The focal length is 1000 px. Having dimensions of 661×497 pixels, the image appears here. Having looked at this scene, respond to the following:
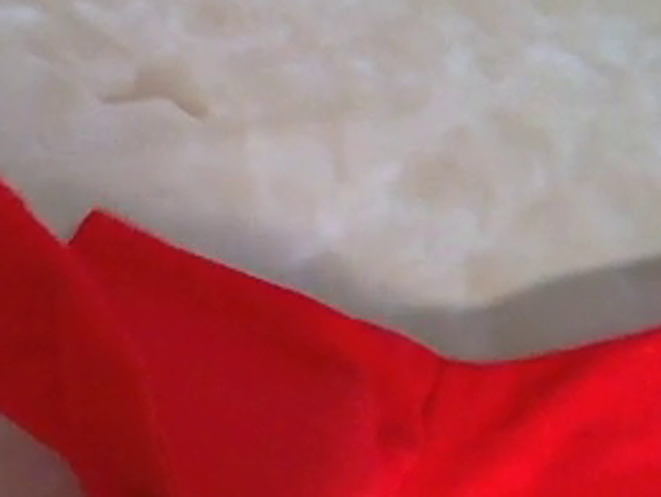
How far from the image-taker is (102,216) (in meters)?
0.240

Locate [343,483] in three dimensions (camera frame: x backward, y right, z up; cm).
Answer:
(-24.1, 0.2, -5.5)

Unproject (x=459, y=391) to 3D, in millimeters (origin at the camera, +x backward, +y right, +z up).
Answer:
(-271, 33, -37)

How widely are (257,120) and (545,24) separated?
104 millimetres

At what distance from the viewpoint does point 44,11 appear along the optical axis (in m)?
0.248

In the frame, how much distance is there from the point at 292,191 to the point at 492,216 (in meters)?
0.063

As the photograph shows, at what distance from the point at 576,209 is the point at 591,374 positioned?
0.052 m

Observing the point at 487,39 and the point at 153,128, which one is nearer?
the point at 153,128

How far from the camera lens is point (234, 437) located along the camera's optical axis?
23.2 cm

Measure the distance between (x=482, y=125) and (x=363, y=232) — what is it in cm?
5.2

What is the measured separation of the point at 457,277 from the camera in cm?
29.0

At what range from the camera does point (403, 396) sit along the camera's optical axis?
261 mm

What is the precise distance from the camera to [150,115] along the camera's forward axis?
0.842 feet

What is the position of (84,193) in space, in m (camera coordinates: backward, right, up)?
(-0.246, -0.062, 0.014)

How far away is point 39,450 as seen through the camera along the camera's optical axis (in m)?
0.231

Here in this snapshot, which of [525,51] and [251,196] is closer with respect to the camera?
[251,196]

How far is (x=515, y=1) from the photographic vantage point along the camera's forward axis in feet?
1.033

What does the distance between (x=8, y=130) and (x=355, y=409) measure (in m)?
0.109

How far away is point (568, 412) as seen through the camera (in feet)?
0.928

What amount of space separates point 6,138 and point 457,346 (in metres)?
0.135
